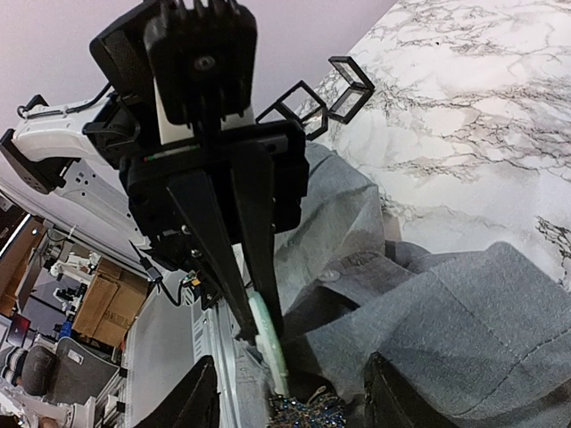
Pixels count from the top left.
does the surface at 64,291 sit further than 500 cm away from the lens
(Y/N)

N

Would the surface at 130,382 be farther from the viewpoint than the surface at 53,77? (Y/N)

Y

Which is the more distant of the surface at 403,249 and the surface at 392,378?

The surface at 403,249

